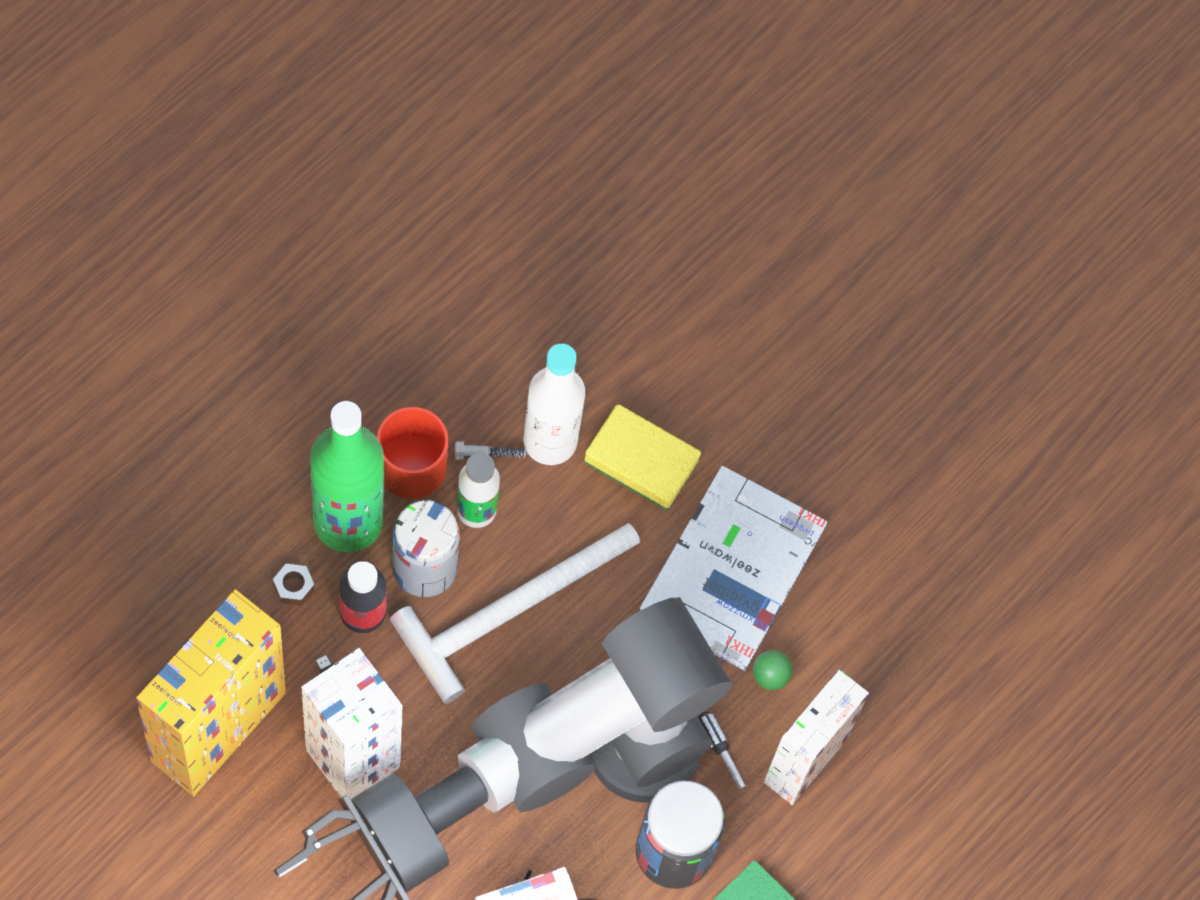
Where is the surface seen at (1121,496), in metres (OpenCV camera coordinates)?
(0.581, 0.052, 3.570)

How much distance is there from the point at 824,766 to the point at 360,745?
52.8cm

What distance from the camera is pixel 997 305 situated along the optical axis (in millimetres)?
3648

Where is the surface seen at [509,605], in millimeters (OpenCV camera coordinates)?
(-97, 167, 3449)

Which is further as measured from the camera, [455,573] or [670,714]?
[455,573]

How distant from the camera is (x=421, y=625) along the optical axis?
343.9 cm

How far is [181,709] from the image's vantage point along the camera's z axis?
3.169m

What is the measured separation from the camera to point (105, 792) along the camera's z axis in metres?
3.369

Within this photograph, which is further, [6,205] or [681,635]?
[6,205]

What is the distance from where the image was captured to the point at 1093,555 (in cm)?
354.2

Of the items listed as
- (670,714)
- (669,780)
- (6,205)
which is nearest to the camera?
(670,714)

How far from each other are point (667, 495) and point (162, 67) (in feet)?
2.561

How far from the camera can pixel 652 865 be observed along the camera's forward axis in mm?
3317

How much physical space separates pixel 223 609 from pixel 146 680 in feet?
0.814

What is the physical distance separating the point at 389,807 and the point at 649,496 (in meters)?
0.511

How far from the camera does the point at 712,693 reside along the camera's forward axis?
10.277 feet

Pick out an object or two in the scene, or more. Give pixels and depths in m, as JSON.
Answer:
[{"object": "nut", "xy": [292, 573], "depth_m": 3.459}, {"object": "screwdriver", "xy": [720, 744], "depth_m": 3.415}]

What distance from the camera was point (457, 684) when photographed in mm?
3413
